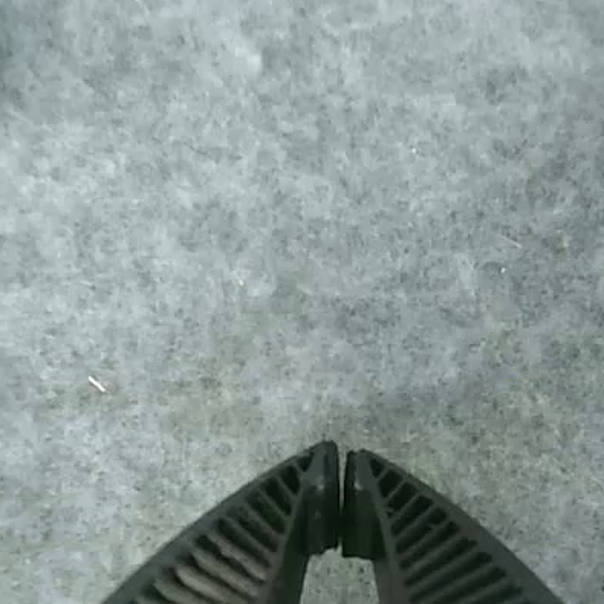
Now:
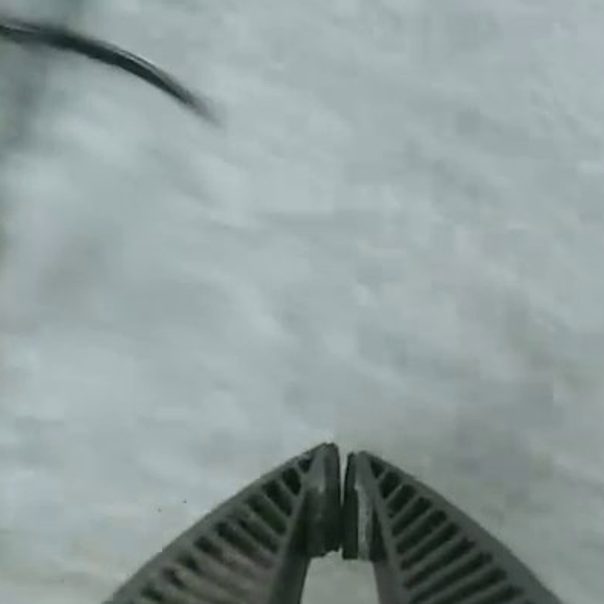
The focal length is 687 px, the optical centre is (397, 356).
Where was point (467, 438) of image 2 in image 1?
[558, 161]
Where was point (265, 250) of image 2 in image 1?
out of view
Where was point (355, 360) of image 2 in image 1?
[400, 88]
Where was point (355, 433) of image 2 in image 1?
[416, 181]
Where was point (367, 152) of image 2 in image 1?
out of view
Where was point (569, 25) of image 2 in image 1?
out of view
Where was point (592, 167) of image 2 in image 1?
out of view
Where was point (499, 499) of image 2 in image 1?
out of view
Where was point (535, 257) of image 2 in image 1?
out of view
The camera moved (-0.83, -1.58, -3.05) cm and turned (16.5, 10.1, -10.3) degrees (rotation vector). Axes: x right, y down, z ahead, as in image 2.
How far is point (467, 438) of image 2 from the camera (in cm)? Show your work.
Same point in image 1: (558, 161)
Lens distortion: small
With the camera's turn undone = (558, 161) rotated by (-16.5, -10.1, 10.3) degrees = (444, 385)
Shift in y = 385 - 438 = -53 px
Pixels from centre = 385 - 356 = 29 px
Depth = (focal length · move down - pixels from centre · move ahead) / shift = (687 · (-1.58) - 29 · (-3.05)) / (-53) = (-1085.46 - (-88.45)) / (-53) = -997.01 / (-53) = 18.8 cm
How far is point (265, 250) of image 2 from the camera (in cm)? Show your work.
Same point in image 1: out of view, so can't triangulate
Estimated depth ≈ 19.0 cm
